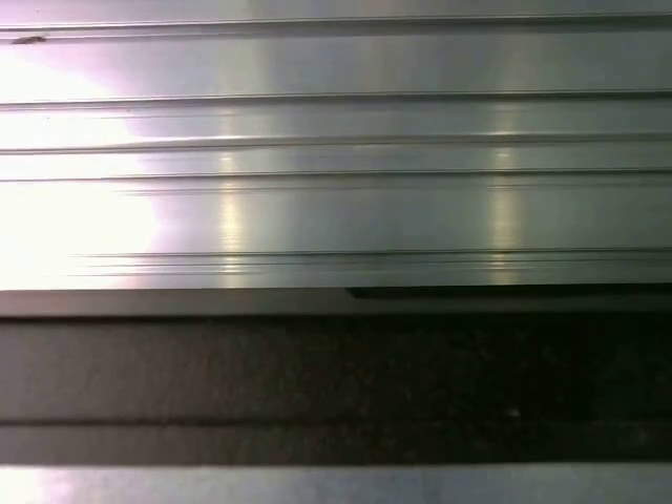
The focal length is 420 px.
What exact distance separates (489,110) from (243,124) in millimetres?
130

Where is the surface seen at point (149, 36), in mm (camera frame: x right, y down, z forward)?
(-96, -116, 215)

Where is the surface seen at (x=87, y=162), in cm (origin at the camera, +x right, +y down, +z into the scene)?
(-13.7, -5.3, 22.9)

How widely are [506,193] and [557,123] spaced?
0.044 metres

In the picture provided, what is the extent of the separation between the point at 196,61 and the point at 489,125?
6.21 inches

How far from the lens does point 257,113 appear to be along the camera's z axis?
218 mm

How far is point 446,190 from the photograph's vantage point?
235 millimetres

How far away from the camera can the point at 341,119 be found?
0.715 feet

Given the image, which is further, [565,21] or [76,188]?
[76,188]

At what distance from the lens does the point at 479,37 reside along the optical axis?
0.212m

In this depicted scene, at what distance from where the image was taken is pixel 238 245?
9.67 inches

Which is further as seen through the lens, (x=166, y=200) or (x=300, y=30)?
(x=166, y=200)

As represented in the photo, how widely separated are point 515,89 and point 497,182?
0.049 meters

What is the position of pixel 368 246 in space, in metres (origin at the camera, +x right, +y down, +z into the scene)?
(0.020, -0.007, 0.244)

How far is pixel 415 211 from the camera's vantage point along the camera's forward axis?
0.239 meters

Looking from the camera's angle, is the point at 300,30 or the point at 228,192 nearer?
the point at 300,30

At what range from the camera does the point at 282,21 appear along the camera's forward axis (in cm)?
21.3

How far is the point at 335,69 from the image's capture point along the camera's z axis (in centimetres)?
21.3

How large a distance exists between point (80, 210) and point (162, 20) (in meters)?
0.115

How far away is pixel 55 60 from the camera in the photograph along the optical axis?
0.716 feet

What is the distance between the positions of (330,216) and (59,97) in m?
0.159
